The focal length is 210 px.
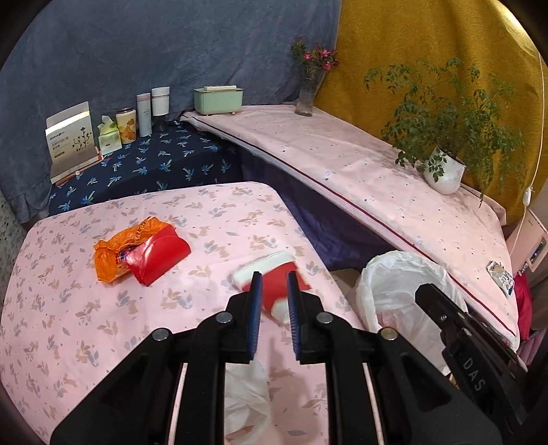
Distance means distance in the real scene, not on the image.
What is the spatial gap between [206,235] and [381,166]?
57.6 centimetres

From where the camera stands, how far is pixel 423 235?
36.7 cm

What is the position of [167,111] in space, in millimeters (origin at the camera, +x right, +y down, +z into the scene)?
(-474, -490, 753)

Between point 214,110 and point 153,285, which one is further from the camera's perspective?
point 214,110

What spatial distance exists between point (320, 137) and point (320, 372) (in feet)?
2.411

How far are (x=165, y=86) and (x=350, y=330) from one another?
3.320 ft

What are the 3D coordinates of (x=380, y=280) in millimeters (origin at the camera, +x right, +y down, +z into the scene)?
(209, 115, 367)

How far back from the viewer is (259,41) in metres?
0.752

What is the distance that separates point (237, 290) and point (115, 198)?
1.556ft

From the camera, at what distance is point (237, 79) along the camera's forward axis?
0.866 metres

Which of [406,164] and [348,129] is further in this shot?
[348,129]

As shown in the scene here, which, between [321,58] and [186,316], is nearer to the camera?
[186,316]

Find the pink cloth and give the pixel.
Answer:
(85, 325)

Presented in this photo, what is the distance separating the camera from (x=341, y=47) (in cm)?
75.0

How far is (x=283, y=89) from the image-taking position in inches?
41.38

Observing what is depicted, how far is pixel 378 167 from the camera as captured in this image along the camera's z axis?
24.02 inches

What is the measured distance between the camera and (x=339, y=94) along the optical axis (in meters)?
0.966

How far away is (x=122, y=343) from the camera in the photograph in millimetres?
179
